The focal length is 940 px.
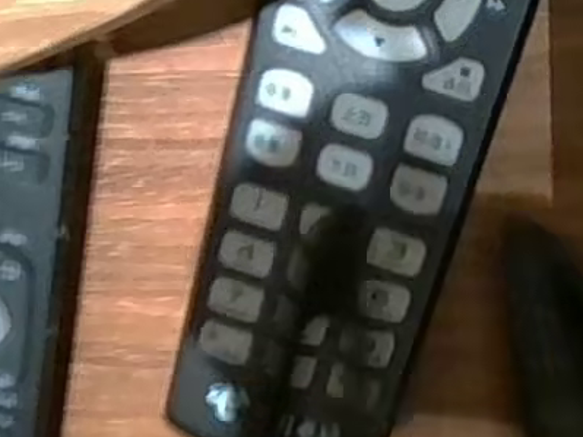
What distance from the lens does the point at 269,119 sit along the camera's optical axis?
0.613 feet

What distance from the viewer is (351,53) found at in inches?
7.01

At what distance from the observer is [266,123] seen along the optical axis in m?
0.19

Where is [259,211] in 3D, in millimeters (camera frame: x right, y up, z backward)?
(-6, 1, -194)

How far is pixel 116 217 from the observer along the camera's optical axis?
214mm

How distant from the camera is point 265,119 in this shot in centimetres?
18.7

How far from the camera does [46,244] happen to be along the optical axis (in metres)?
0.20

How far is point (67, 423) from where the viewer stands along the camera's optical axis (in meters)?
0.24

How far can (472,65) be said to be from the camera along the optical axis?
0.567 ft

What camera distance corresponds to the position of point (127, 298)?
0.724ft

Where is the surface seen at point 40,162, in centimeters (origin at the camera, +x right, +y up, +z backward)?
(-5.2, 1.1, -19.8)

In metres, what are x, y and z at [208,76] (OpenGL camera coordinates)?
(-0.017, 0.030, -0.198)
